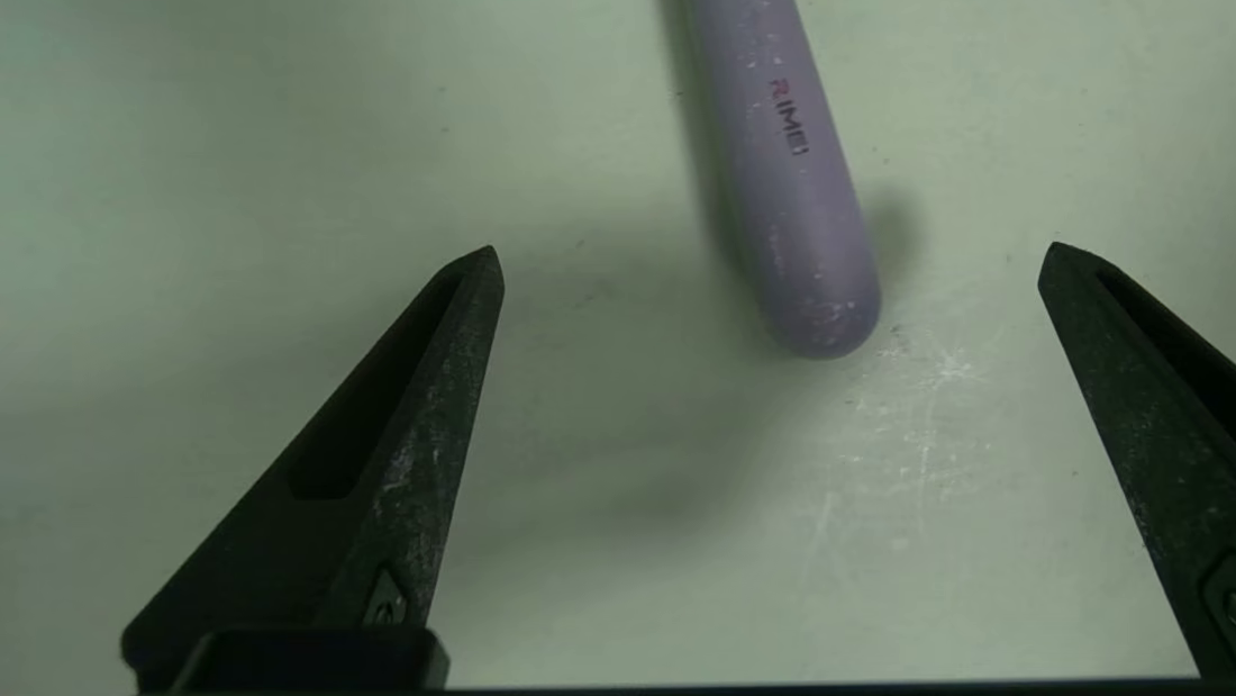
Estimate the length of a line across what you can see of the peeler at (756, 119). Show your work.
Physical size ~ 2.1 cm
Edge pixels: (713, 132), (826, 98)
Size in pixels = sqrt((826 - 713)**2 + (132 - 98)**2) = 118 px
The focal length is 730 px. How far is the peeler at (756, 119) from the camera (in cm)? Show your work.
Depth = focal length * physical size / size in pixels = 730 * 2.1 / 118 = 13.0 cm
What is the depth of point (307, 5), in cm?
13.3
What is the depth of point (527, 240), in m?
0.142
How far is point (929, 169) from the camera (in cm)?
15.2
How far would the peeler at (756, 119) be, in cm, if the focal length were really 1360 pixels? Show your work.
Depth = focal length * physical size / size in pixels = 1360 * 2.1 / 118 = 24.2 cm
